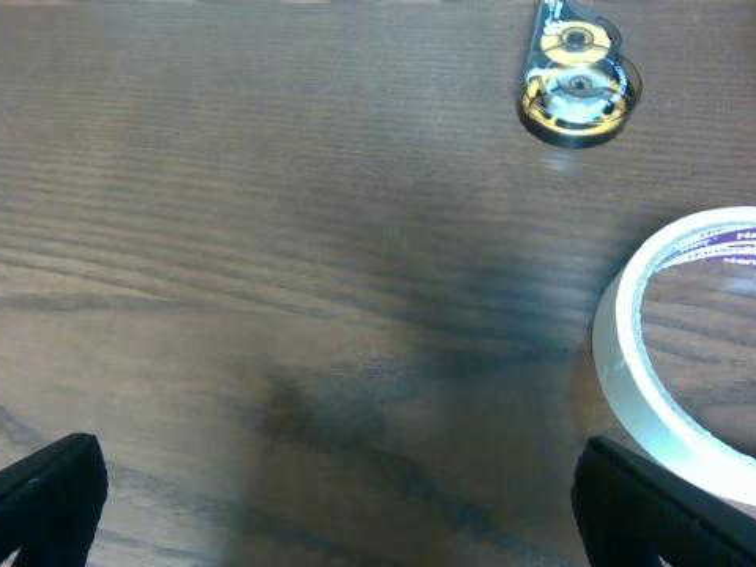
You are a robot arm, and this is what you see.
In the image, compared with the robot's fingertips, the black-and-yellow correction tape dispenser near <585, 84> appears higher.
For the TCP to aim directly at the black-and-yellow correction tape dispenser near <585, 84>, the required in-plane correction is 0.104 m to the right and 0.054 m up.
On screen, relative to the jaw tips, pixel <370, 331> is higher.
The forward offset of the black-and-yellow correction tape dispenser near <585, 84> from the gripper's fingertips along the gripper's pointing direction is 0.157 m.
